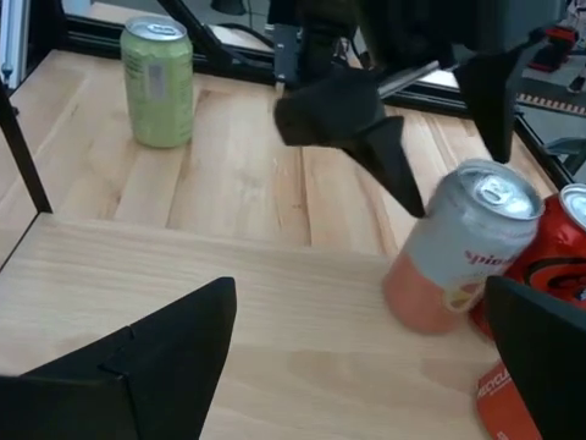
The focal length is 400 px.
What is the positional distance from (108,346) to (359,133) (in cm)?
16.9

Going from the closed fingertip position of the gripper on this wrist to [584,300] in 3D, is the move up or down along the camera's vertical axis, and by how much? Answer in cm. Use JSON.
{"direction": "down", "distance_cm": 2.2}

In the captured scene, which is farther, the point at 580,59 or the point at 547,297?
the point at 580,59

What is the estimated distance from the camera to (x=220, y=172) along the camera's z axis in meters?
0.450

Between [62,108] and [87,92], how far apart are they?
0.146 feet

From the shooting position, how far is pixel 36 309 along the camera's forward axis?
26.9cm

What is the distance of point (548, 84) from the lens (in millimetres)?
3342

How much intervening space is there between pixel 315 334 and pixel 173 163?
26.2cm

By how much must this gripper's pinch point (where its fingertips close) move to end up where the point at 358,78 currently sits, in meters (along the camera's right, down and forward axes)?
(0.014, -0.094, 0.099)

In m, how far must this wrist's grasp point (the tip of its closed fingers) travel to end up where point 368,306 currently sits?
0.211

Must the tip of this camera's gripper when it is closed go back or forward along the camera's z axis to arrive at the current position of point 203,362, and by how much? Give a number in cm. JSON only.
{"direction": "back", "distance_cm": 2.0}

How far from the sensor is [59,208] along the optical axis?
1.230 ft

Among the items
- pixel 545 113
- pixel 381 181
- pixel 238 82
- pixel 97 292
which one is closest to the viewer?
pixel 381 181

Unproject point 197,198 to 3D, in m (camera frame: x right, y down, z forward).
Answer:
(-0.097, -0.022, 0.415)

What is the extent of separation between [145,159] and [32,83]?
7.58 inches

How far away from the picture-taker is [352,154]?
9.32 inches

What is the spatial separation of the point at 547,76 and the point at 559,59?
20.7 cm

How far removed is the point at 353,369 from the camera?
0.272 m

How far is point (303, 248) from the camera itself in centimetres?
33.8

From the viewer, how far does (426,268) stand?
252mm

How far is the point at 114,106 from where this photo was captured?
0.501 metres

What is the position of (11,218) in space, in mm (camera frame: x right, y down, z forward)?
(-239, -2, 357)

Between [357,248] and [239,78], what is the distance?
35.2 centimetres

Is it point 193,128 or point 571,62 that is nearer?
point 193,128

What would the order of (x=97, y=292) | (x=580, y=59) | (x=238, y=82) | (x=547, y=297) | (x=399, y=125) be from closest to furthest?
(x=547, y=297)
(x=399, y=125)
(x=97, y=292)
(x=238, y=82)
(x=580, y=59)

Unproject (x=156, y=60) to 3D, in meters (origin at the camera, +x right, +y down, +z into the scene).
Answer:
(-0.128, -0.151, 0.387)

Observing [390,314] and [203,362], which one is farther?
[390,314]
